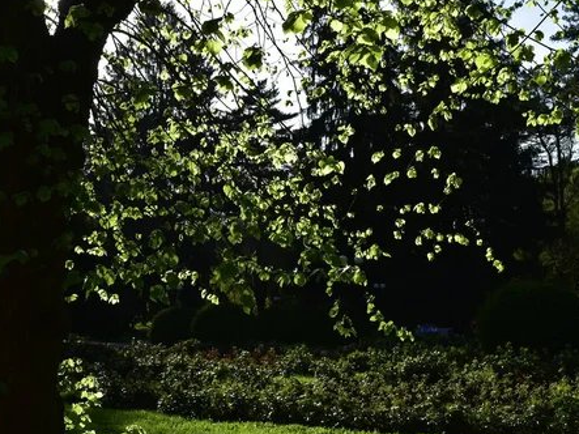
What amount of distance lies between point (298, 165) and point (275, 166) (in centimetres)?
17

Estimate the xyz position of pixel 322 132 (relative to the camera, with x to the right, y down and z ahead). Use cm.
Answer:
(104, -270, 2733)

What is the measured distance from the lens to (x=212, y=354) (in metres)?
18.0

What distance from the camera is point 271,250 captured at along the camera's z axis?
32670mm

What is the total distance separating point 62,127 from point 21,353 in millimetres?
1080

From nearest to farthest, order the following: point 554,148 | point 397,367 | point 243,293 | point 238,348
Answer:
point 243,293 < point 397,367 < point 238,348 < point 554,148

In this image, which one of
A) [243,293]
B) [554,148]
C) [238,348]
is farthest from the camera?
[554,148]

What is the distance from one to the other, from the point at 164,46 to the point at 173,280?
208 centimetres

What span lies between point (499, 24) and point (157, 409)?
8.61 meters

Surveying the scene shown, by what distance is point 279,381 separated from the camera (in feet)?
41.8

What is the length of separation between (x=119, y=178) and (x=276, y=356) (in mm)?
13016

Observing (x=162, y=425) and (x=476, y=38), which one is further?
(x=162, y=425)

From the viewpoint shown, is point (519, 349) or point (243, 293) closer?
point (243, 293)

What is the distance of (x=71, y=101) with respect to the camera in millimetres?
3915

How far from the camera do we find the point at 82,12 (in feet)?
11.6

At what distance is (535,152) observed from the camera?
29.7 m

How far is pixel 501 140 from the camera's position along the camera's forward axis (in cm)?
2848

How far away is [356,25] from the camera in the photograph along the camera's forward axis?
330 centimetres

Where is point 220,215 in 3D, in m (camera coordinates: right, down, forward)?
(-0.40, -0.01, 4.90)

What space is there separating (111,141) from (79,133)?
8.91 ft

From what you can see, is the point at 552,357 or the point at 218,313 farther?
the point at 218,313

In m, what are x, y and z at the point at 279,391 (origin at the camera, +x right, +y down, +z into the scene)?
(-0.14, 2.34, 11.47)

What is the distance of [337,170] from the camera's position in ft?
17.2
